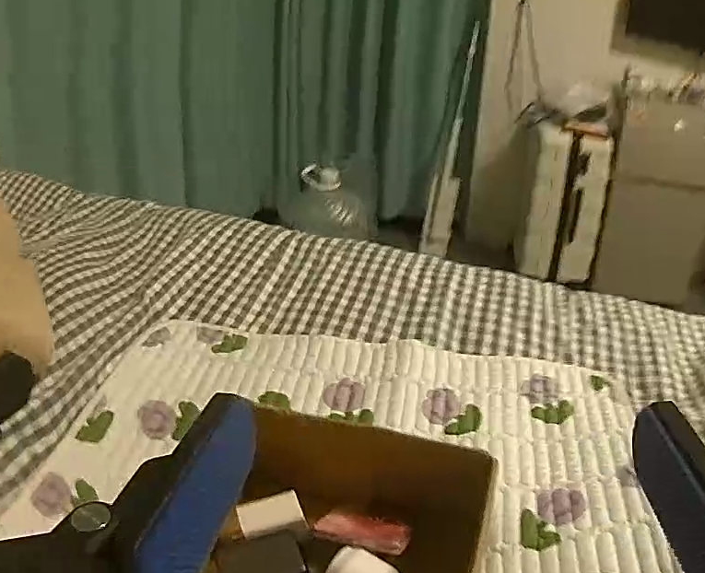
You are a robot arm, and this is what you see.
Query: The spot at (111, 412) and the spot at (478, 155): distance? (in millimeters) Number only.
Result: 2083
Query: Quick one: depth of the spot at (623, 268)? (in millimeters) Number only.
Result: 1987
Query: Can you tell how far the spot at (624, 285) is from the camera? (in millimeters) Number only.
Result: 2018
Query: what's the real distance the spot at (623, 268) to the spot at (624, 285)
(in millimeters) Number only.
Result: 74
